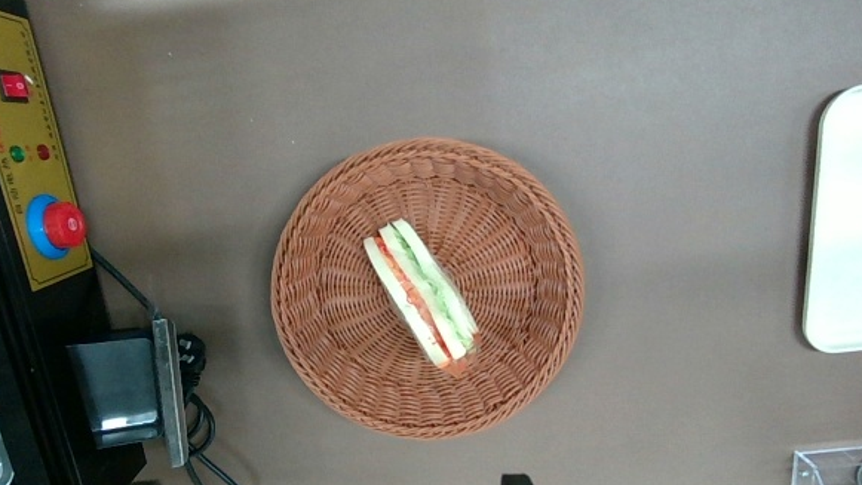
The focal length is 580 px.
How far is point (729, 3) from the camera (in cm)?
51.7
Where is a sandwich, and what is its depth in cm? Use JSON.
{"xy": [420, 294], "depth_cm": 50.1}
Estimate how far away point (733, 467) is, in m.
0.650
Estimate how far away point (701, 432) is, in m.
0.638
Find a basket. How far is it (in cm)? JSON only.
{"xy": [333, 361], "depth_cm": 58.8}
